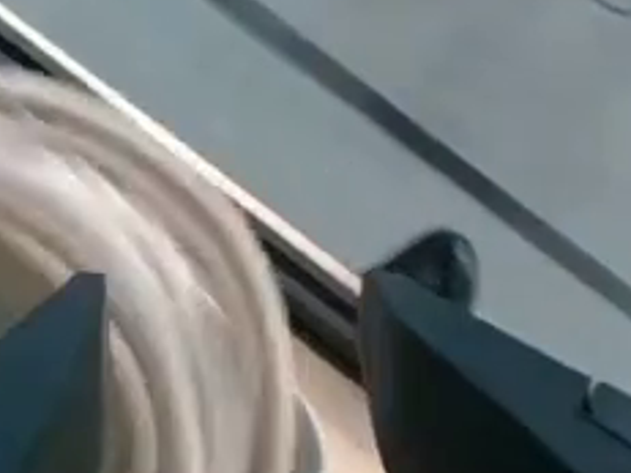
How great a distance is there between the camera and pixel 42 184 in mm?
180

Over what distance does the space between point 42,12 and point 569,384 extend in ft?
5.468

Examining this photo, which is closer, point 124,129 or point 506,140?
point 124,129

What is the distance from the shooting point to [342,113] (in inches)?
75.19

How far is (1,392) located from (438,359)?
43mm

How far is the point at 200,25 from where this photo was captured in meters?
1.809

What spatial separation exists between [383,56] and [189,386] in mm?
1921

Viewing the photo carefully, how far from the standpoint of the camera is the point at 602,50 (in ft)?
8.361

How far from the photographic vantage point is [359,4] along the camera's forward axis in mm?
2092

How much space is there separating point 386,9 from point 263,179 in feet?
2.160

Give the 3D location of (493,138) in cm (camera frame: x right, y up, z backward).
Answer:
(39.7, 22.9, -211.1)

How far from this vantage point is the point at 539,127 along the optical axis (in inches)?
87.65

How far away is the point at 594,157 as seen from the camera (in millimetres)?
2284

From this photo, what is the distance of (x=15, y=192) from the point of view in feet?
0.585

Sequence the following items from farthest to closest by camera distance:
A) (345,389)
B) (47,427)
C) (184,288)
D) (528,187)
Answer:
1. (528,187)
2. (345,389)
3. (184,288)
4. (47,427)

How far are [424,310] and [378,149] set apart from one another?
6.021 ft

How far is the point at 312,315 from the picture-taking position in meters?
0.340

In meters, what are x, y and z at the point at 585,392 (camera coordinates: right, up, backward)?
(0.023, -0.013, -0.083)

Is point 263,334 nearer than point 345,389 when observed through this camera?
Yes

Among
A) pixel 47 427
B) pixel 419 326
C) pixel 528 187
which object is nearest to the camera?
pixel 47 427

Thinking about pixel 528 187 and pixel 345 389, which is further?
pixel 528 187

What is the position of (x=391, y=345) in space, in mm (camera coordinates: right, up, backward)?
(8, -12, -105)

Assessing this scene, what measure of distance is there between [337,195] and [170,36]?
0.461 meters
